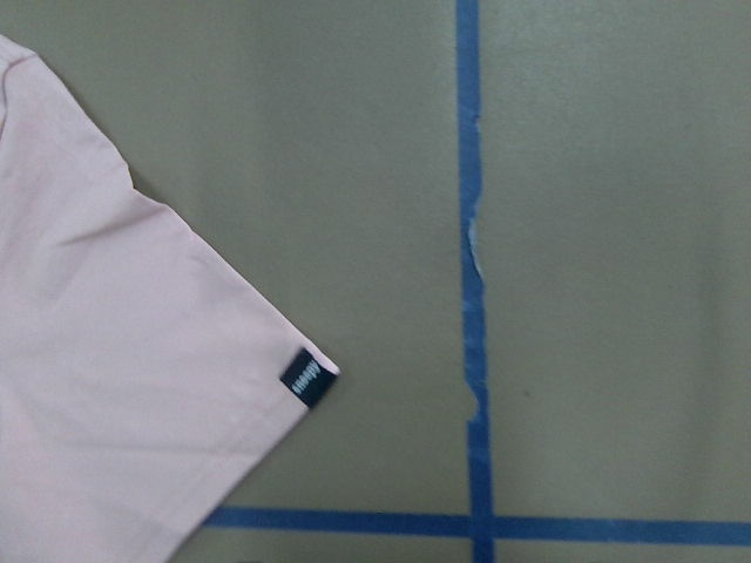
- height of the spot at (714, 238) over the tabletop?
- It's 0 millimetres up.
